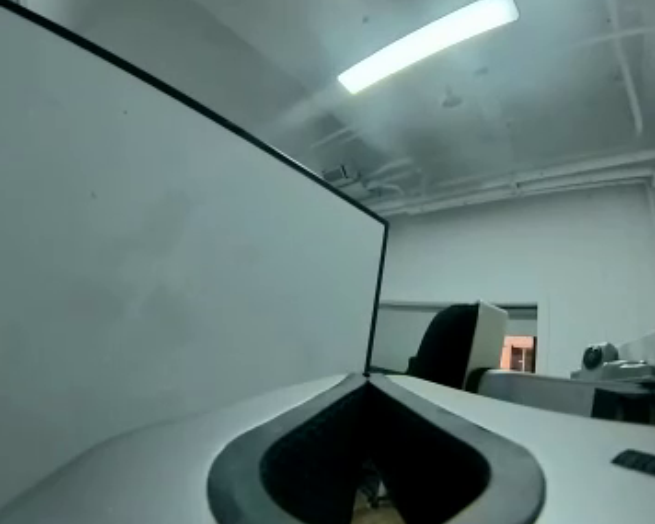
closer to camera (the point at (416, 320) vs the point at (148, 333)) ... the point at (148, 333)
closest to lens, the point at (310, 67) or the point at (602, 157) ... the point at (602, 157)
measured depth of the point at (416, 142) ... 9 feet
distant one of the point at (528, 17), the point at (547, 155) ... the point at (547, 155)
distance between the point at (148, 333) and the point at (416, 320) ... 9 feet
